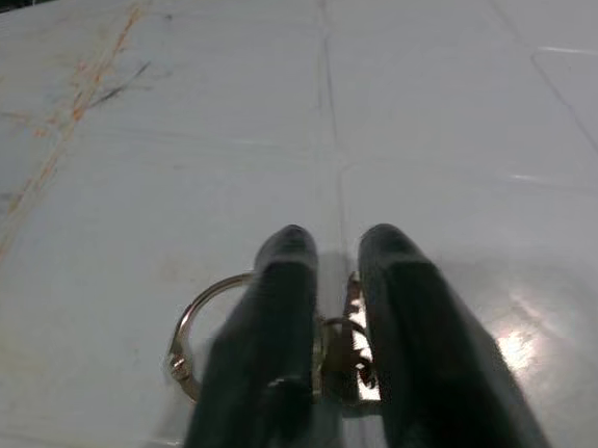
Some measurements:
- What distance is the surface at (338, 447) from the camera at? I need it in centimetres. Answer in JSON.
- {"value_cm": 9.8}
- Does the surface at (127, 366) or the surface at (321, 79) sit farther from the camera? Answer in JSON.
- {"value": "surface at (321, 79)"}
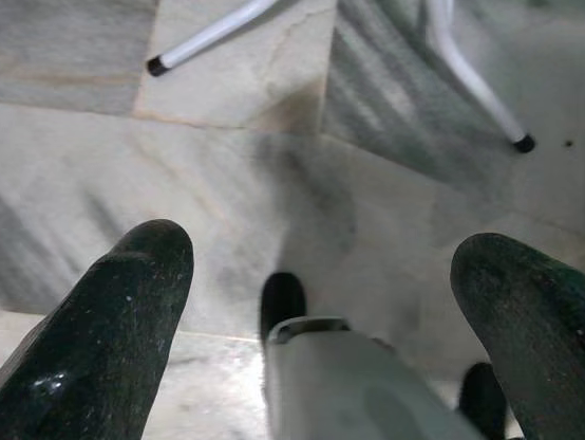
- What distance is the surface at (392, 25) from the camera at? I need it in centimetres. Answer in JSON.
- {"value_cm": 70.4}
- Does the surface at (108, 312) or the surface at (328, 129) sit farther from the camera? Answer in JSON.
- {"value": "surface at (328, 129)"}
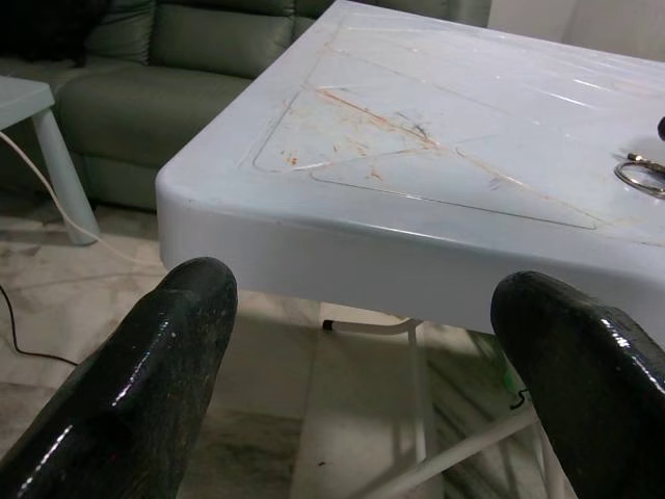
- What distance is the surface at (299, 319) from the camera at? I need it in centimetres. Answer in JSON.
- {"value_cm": 114.1}
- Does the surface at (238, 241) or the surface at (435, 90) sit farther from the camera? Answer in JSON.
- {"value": "surface at (435, 90)"}
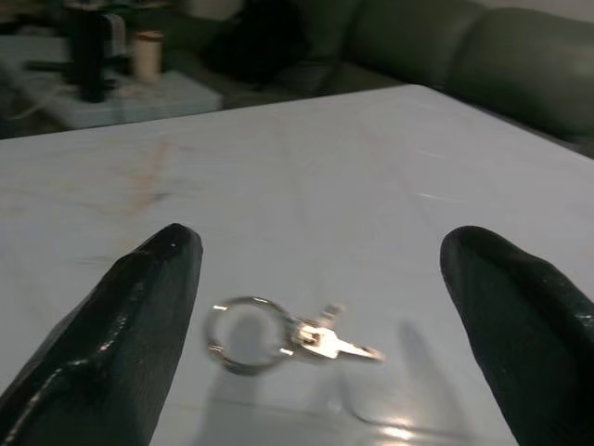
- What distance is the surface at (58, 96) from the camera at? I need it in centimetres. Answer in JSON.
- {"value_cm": 102.7}
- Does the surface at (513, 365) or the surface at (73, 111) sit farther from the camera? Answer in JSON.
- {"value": "surface at (73, 111)"}
